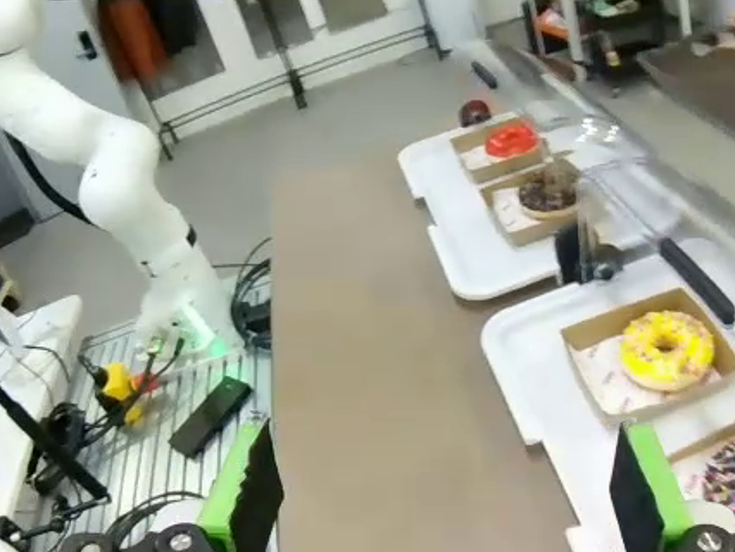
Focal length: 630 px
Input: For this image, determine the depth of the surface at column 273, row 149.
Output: It's 3680 millimeters away.
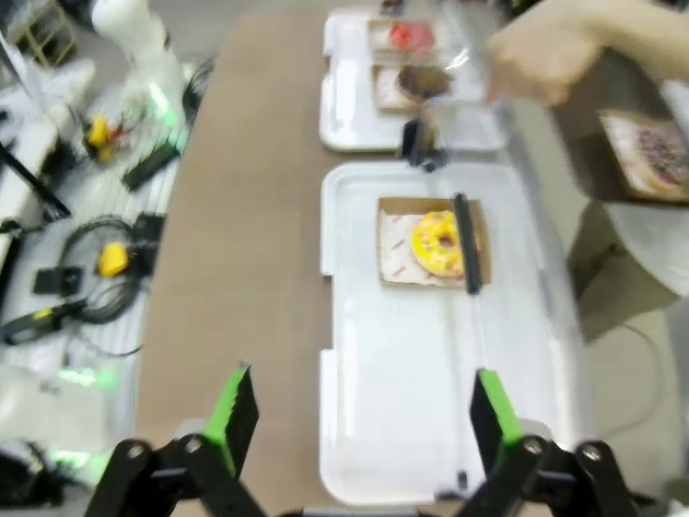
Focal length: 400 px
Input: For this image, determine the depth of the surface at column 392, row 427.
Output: It's 432 millimeters away.
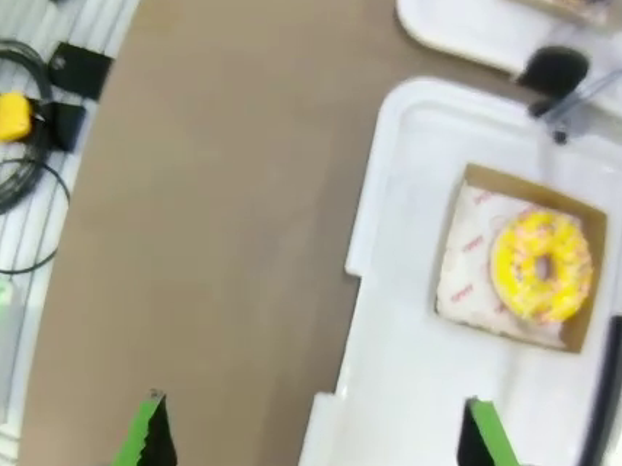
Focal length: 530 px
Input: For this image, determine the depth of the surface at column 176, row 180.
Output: It's 447 millimeters away.
